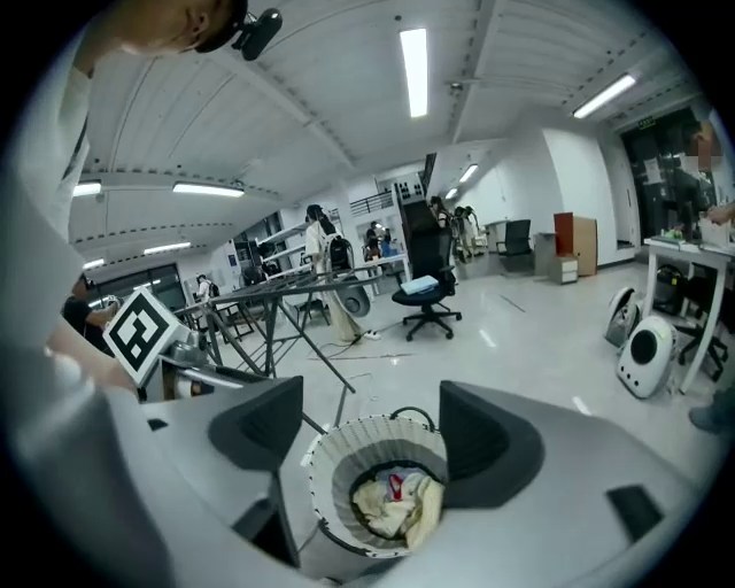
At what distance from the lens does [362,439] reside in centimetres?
49.4

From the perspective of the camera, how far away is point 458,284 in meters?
3.043

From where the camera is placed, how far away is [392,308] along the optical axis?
105.63 inches

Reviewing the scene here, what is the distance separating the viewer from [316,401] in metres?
1.128

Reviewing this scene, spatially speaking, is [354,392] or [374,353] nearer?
[354,392]

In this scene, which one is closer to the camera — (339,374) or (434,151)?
(339,374)

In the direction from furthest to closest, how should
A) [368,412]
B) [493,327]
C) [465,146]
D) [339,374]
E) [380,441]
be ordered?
[465,146] → [493,327] → [339,374] → [368,412] → [380,441]

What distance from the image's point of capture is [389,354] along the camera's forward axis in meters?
1.518

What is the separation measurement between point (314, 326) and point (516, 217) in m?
4.723

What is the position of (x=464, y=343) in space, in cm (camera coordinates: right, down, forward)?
(80.0, 40.8, 135.6)

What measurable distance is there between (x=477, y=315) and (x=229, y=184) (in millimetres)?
4355

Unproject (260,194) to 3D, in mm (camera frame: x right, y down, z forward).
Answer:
(-2336, -2142, 2943)

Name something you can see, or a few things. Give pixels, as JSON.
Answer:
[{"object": "laundry basket", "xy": [331, 462]}, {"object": "red scrap", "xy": [396, 482]}]

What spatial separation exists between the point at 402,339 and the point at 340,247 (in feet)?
3.722

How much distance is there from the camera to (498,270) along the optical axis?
9.851ft

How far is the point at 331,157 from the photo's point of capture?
2679 millimetres

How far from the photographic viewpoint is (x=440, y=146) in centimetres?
252.8

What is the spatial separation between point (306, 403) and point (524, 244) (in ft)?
12.348
